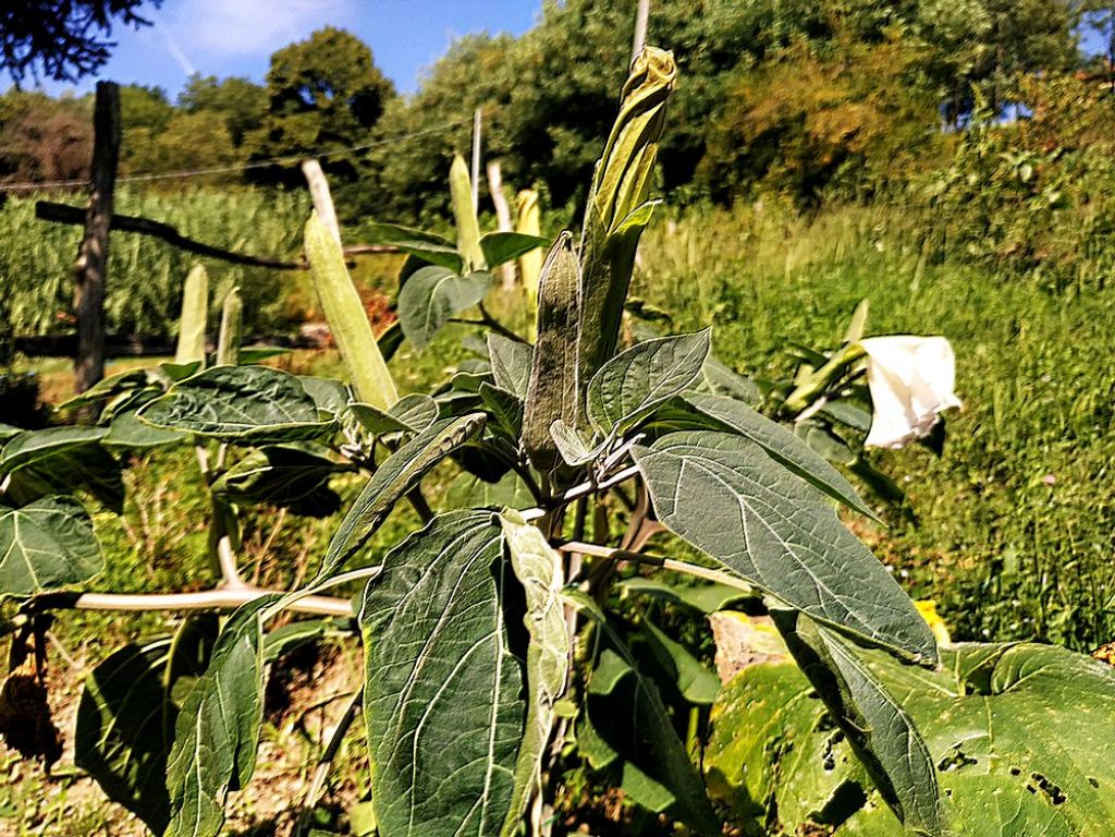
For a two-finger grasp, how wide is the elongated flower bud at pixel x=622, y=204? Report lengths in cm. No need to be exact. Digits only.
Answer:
2
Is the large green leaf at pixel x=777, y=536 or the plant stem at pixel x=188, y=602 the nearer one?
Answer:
large green leaf
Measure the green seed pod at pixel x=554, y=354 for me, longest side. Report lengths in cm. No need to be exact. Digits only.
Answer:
8
